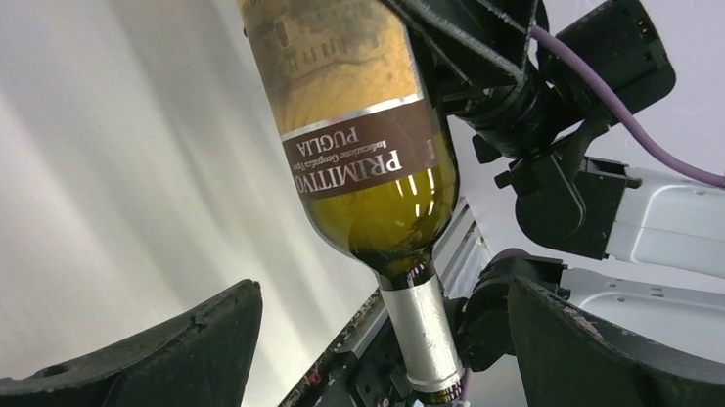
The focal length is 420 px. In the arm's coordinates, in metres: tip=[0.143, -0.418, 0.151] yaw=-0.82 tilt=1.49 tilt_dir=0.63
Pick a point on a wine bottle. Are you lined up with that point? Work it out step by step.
Wine bottle: pixel (349, 87)
Going straight down, the gripper lands at: (162, 354)
Offset right in the picture ≈ -0.034 m (measured parallel to the ground, though from here the point appears right of the landing spot)
Offset up in the picture ≈ 0.066 m
Picture right, in the arm's axes = (cos(yaw), sin(yaw)) = (cos(-0.82), sin(-0.82)) = (0.682, -0.731)
Picture up, in the arm's axes = (-sin(yaw), cos(yaw)) = (0.731, 0.682)
Move = offset right × picture right + offset up × picture up = -0.034 × (0.682, -0.731) + 0.066 × (0.731, 0.682) = (0.025, 0.070) m
Target = tip + move = (0.143, -0.418) + (0.025, 0.070) = (0.168, -0.348) m
Distance to move = √(0.025² + 0.070²) = 0.074 m
Lined up (within 0.02 m)? 0.074 ≥ 0.02, so no
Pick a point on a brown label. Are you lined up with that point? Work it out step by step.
Brown label: pixel (349, 157)
Going straight down, the gripper lands at: (162, 354)
Offset right in the picture ≈ -0.019 m (measured parallel to the ground, though from here the point appears right of the landing spot)
Offset up in the picture ≈ 0.048 m
Picture right, in the arm's axes = (cos(yaw), sin(yaw)) = (cos(-0.82), sin(-0.82)) = (0.682, -0.731)
Picture up, in the arm's axes = (-sin(yaw), cos(yaw)) = (0.731, 0.682)
Move = offset right × picture right + offset up × picture up = -0.019 × (0.682, -0.731) + 0.048 × (0.731, 0.682) = (0.022, 0.047) m
Target = tip + move = (0.143, -0.418) + (0.022, 0.047) = (0.165, -0.371) m
Distance to move = √(0.022² + 0.047²) = 0.052 m
Lined up (within 0.02 m)? 0.052 ≥ 0.02, so no
